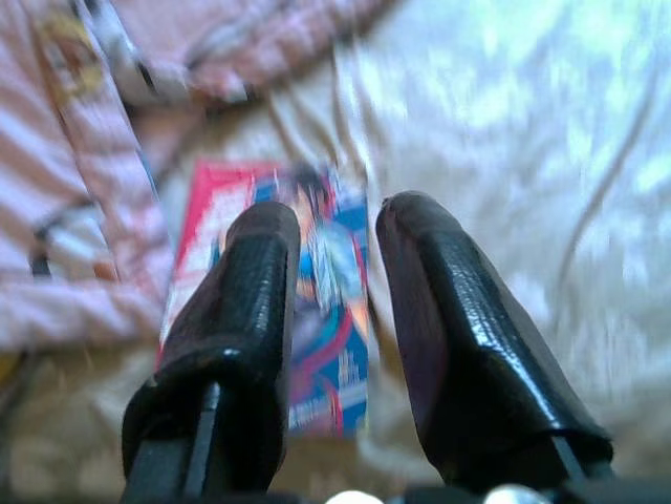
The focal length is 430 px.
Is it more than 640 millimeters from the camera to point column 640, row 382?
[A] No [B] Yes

[A]

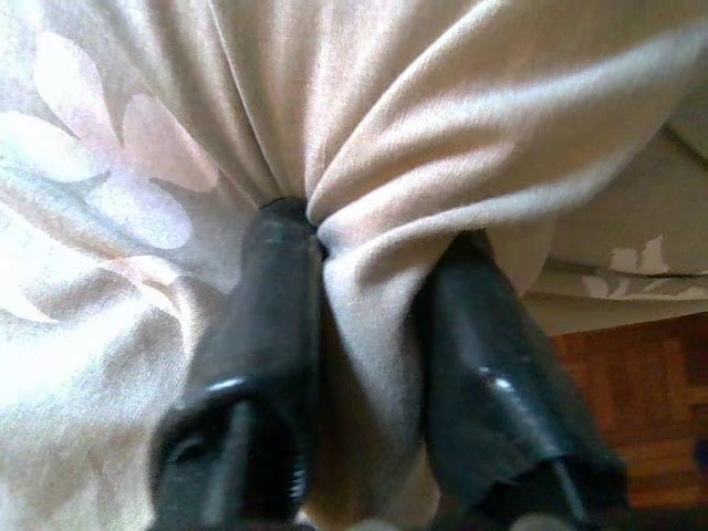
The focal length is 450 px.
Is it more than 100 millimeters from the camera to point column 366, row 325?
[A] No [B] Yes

[A]

